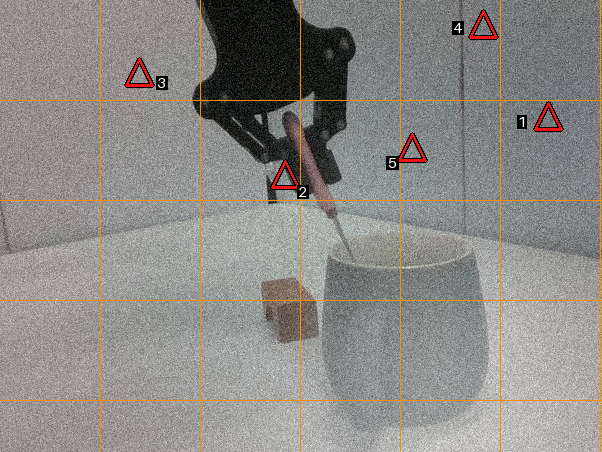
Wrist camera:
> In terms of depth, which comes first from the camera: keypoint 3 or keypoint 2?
Keypoint 3
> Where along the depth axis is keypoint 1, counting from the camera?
0.569 m
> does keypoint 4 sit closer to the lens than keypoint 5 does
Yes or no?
Yes
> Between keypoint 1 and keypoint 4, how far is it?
0.123 m
